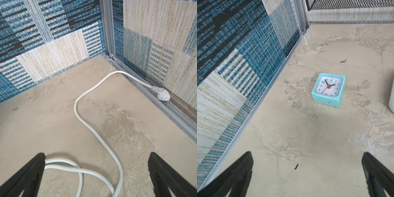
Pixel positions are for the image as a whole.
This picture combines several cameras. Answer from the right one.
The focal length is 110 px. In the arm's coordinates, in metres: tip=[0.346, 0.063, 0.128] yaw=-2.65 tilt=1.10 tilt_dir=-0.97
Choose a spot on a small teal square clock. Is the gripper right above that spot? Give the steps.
Small teal square clock: pixel (328, 89)
Going straight down, the gripper lands at: (322, 168)
Offset right in the image: about 0.025 m
Offset up in the image: about 0.126 m
Image right, in the arm's axes = (cos(yaw), sin(yaw)) = (cos(-2.65), sin(-2.65)) = (-0.882, -0.472)
Image up, in the arm's axes = (-sin(yaw), cos(yaw)) = (0.472, -0.882)
Move = offset right * image right + offset up * image up = 0.025 * (-0.882, -0.472) + 0.126 * (0.472, -0.882) = (0.037, -0.123) m
New position = tip + move = (0.346, 0.063) + (0.037, -0.123) = (0.383, -0.060) m
Distance to move = sqrt(0.037^2 + (-0.123)^2) = 0.128 m
Lined up (within 0.02 m)? 0.128 >= 0.02, so no
